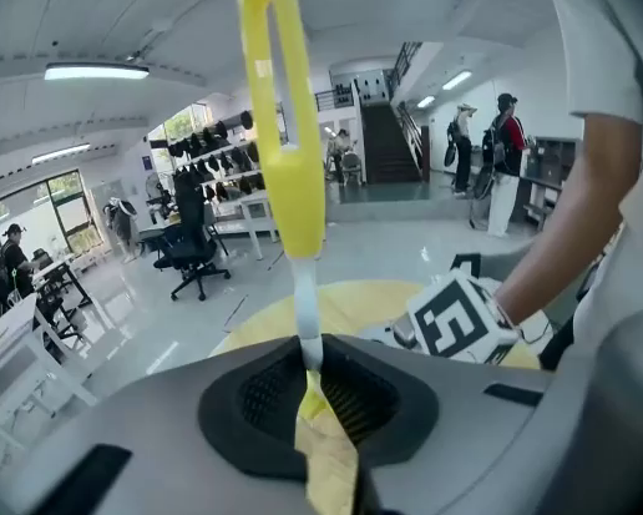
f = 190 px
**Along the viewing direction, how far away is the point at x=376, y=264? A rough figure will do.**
1.9 m

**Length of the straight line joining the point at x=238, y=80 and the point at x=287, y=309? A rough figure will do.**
3.7 m

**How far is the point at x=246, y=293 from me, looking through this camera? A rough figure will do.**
1.6 m

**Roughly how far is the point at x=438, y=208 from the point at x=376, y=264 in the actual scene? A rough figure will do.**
1.7 m

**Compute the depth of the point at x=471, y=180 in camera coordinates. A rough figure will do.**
2.9 m

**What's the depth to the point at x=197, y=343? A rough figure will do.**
1.2 m

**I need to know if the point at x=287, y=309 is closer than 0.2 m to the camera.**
no

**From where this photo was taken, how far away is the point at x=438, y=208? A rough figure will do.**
2.6 m

